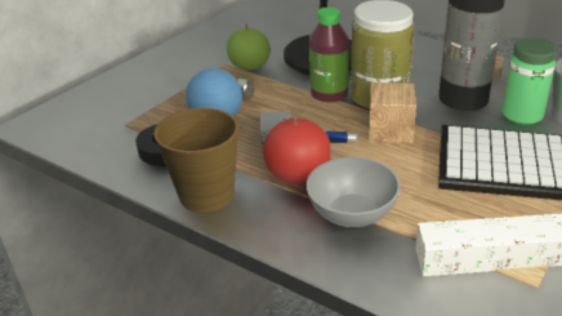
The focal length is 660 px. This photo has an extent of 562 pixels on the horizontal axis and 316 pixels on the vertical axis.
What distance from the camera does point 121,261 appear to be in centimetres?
131.6

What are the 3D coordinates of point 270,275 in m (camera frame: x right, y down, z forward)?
(-0.010, 0.126, 0.718)

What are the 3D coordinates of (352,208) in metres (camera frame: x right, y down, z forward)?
(0.084, 0.058, 0.764)

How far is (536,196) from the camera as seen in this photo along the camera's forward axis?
2.499 ft

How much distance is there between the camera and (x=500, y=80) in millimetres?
1006

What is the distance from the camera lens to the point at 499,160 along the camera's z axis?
0.803 m

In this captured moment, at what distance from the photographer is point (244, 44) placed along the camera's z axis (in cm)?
101.5

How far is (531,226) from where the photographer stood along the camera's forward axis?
2.205 ft

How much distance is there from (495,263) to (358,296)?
149 millimetres

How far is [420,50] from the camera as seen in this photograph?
109.8 centimetres

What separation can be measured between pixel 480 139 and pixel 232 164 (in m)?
0.325

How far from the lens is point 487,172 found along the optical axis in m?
0.785
